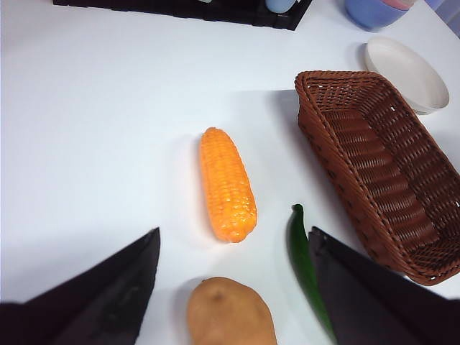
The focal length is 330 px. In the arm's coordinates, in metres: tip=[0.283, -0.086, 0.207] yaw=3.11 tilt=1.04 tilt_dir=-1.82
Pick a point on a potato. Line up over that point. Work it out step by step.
Potato: pixel (227, 314)
Spot straight below the gripper: (158, 332)
Gap right in the picture ≈ 0.043 m
Gap up in the picture ≈ 0.005 m
Picture right, in the arm's axes = (cos(yaw), sin(yaw)) = (cos(3.11), sin(3.11)) = (-1.000, 0.032)
Picture up, in the arm's axes = (-sin(yaw), cos(yaw)) = (-0.032, -1.000)
Move = gap right · picture right + gap up · picture up = 0.043 · (-1.000, 0.032) + 0.005 · (-0.032, -1.000) = (-0.043, -0.004) m
Goal = tip + move = (0.283, -0.086) + (-0.043, -0.004) = (0.240, -0.090) m
Length of the move = √((-0.043)² + (-0.004)²) = 0.043 m
Lined up to begin with (within 0.02 m)? 0.043 ≥ 0.02, so no
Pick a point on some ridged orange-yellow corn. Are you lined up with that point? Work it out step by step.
Ridged orange-yellow corn: pixel (232, 211)
Spot straight below the gripper: (158, 332)
Gap right in the picture ≈ 0.046 m
Gap up in the picture ≈ 0.095 m
Picture right, in the arm's axes = (cos(yaw), sin(yaw)) = (cos(3.11), sin(3.11)) = (-1.000, 0.032)
Picture up, in the arm's axes = (-sin(yaw), cos(yaw)) = (-0.032, -1.000)
Move = gap right · picture right + gap up · picture up = 0.046 · (-1.000, 0.032) + 0.095 · (-0.032, -1.000) = (-0.049, -0.094) m
Goal = tip + move = (0.283, -0.086) + (-0.049, -0.094) = (0.234, -0.180) m
Length of the move = √((-0.049)² + (-0.094)²) = 0.106 m
Lined up (within 0.02 m)? 0.106 ≥ 0.02, so no
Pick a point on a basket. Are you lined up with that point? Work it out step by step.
Basket: pixel (397, 183)
Spot straight below the gripper: (158, 332)
Gap right in the picture ≈ 0.289 m
Gap up in the picture ≈ 0.195 m
Picture right, in the arm's axes = (cos(yaw), sin(yaw)) = (cos(3.11), sin(3.11)) = (-1.000, 0.032)
Picture up, in the arm's axes = (-sin(yaw), cos(yaw)) = (-0.032, -1.000)
Move = gap right · picture right + gap up · picture up = 0.289 · (-1.000, 0.032) + 0.195 · (-0.032, -1.000) = (-0.295, -0.186) m
Goal = tip + move = (0.283, -0.086) + (-0.295, -0.186) = (-0.012, -0.272) m
Length of the move = √((-0.295)² + (-0.186)²) = 0.349 m
Lined up (within 0.02 m)? 0.349 ≥ 0.02, so no
